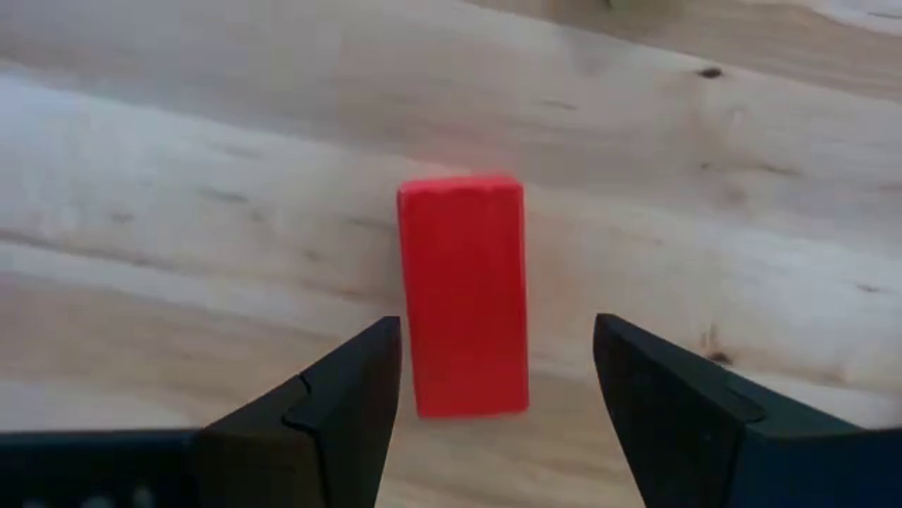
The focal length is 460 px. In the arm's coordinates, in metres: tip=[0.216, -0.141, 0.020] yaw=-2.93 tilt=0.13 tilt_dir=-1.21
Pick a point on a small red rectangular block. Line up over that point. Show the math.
Small red rectangular block: at (462, 294)
Going straight down, the gripper lands at: (500, 316)
Gap right in the picture ≈ -0.010 m
Gap up in the picture ≈ 0.006 m
Picture right, in the arm's axes = (cos(yaw), sin(yaw)) = (cos(-2.93), sin(-2.93)) = (-0.978, -0.210)
Picture up, in the arm's axes = (-sin(yaw), cos(yaw)) = (0.210, -0.978)
Move = gap right × picture right + gap up × picture up = -0.010 × (-0.978, -0.210) + 0.006 × (0.210, -0.978) = (0.011, -0.004) m
Target = tip + move = (0.216, -0.141) + (0.011, -0.004) = (0.227, -0.145) m
Length of the move = √(0.011² + (-0.004)²) = 0.012 m
Lined up before moving (within 0.02 m)? 0.012 < 0.02, so yes
